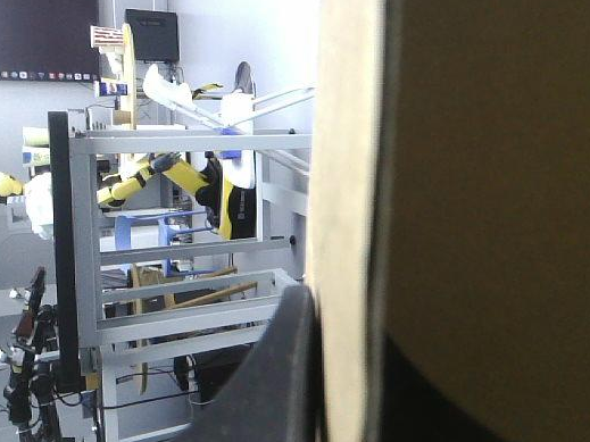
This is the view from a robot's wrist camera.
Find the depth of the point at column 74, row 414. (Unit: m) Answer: Around 2.06 m.
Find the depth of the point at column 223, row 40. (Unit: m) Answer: Around 4.14 m.
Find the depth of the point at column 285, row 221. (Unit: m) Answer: Around 3.09 m.
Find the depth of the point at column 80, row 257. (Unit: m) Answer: Around 1.64 m.
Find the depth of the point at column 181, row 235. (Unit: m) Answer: Around 4.52 m.
